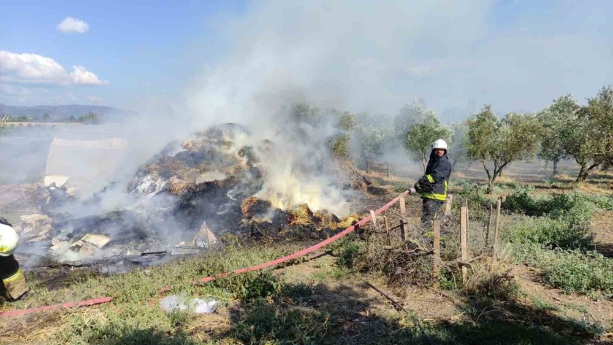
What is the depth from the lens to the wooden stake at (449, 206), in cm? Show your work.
Edge pixels: (449, 194), (447, 215)
Real size across the line of sight ≈ 36.0 cm
Size in pixels = √((449 − 447)² + (215 − 194)²) = 21 px
Focal length ≈ 340 px
Depth = focal length × real size / size in pixels = 340 × 36.0 / 21 = 582.9 cm
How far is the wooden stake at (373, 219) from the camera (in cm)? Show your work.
Edge pixels: (372, 209), (375, 227)
Real size across the line of sight ≈ 34.2 cm
Size in pixels = √((375 − 372)² + (227 − 209)²) = 18 px
Depth = focal length × real size / size in pixels = 340 × 34.2 / 18 = 646.0 cm
